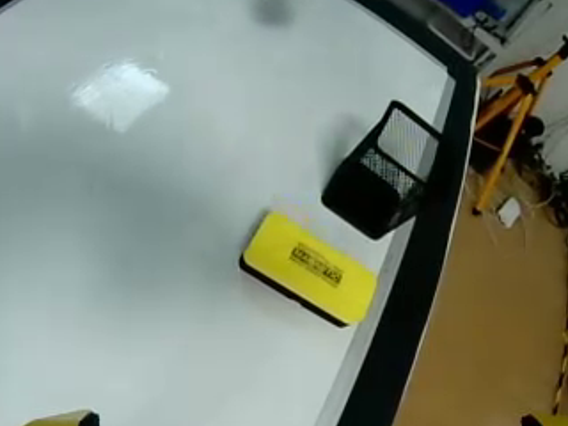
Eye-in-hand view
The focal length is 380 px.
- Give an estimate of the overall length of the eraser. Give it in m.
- 0.111 m
